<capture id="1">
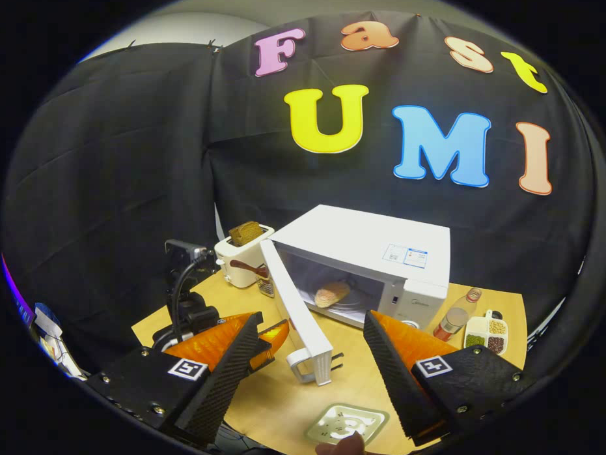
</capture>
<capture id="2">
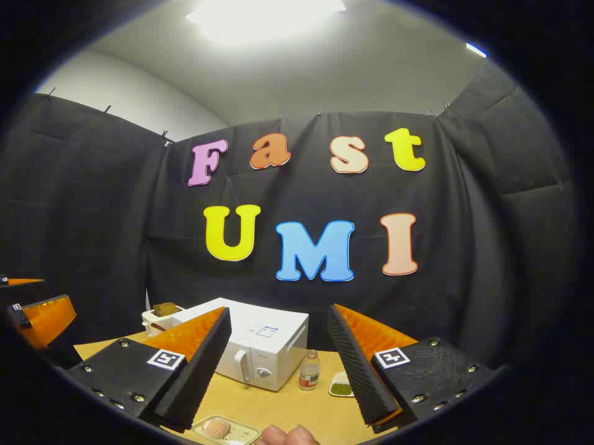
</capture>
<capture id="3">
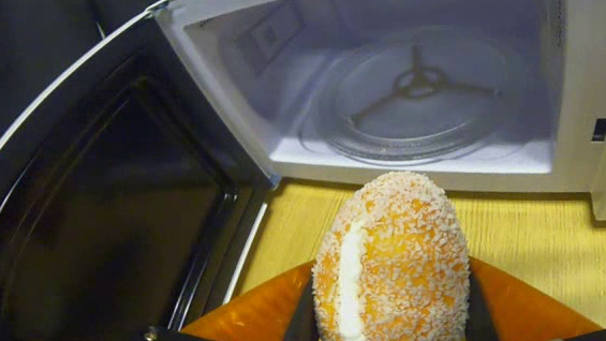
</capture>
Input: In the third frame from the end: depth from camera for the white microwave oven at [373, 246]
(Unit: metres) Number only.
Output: 0.42
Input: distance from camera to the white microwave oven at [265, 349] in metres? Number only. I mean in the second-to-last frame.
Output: 0.38
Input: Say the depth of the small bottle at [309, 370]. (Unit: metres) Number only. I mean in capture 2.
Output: 0.38
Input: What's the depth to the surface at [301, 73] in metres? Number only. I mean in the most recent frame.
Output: 0.41
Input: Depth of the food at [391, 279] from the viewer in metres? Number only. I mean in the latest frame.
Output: 0.10
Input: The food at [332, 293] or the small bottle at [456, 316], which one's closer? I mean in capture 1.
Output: small bottle
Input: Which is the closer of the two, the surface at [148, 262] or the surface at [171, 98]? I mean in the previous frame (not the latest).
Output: surface at [148, 262]
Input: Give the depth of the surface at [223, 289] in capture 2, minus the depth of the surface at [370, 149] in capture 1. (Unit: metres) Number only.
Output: 0.24
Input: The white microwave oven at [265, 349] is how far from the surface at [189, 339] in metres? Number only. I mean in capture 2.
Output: 0.40
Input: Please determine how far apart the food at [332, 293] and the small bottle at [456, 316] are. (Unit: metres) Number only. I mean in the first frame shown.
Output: 0.31
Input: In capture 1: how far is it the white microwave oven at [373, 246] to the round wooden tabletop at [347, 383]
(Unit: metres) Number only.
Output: 0.35
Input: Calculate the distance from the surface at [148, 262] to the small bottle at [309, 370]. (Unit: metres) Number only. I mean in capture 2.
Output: 1.14
